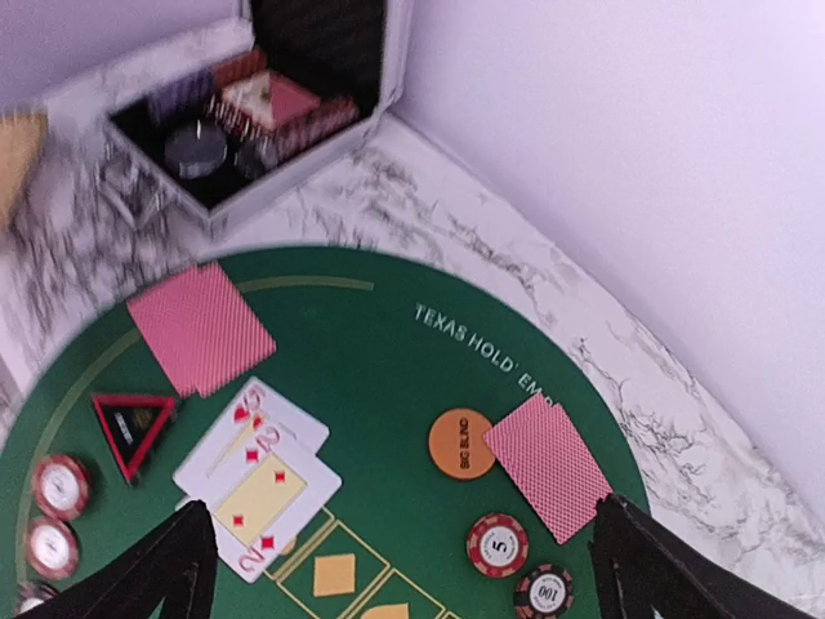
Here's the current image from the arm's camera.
State whether the dark triangular marker near (133, 419) appears left or right of the gripper. Answer in JSON.
Answer:
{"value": "left"}
Is the case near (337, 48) left or right of the robot hand? Answer in JSON.
Answer:
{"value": "left"}
how far is the red chip near (61, 489) away from the gripper tips
[inches] Answer in JSON.
Answer:
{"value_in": 9.6}
remaining fingertip advance to the dark triangular marker near (133, 419), in inches? Answer in JSON.
Answer:
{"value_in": 4.9}
